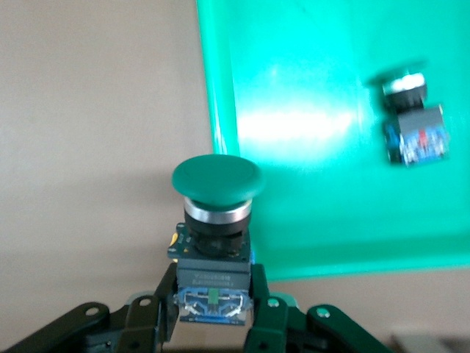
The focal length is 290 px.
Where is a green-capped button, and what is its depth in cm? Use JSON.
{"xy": [219, 180], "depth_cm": 12.3}
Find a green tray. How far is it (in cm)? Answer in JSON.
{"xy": [291, 66], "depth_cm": 24.7}
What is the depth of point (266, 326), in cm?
10.0
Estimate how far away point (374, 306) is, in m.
0.26
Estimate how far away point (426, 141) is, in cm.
21.9
